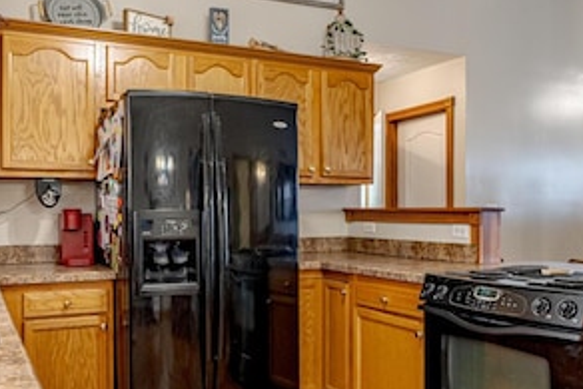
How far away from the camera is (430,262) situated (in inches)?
133

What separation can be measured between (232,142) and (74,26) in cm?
105

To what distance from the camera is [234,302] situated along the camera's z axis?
2.92 meters

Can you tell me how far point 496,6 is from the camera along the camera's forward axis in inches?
193

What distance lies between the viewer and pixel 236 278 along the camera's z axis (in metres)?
2.93

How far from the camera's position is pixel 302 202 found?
4043 millimetres

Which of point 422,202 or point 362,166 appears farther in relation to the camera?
point 422,202

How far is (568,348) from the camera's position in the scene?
2.06 m

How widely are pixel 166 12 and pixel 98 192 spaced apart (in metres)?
1.12

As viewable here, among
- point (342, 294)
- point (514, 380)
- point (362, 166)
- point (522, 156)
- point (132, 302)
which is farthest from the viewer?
point (522, 156)

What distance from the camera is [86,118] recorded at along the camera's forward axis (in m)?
3.14

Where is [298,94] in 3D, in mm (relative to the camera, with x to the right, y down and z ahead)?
(29, -591, 3738)

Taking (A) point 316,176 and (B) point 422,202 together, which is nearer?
(A) point 316,176

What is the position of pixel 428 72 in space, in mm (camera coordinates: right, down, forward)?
(1075, -965, 5094)

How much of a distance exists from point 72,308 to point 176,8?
183 centimetres

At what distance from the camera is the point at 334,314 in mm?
3382

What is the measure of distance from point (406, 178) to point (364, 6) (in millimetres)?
1780

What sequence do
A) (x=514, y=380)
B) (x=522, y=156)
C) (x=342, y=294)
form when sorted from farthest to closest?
(x=522, y=156), (x=342, y=294), (x=514, y=380)

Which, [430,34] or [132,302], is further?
[430,34]

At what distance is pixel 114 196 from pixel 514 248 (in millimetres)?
3350

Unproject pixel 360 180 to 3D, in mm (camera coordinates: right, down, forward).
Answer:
(426, -82, 3990)

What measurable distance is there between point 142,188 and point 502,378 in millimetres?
1668

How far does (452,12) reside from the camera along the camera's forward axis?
463 centimetres
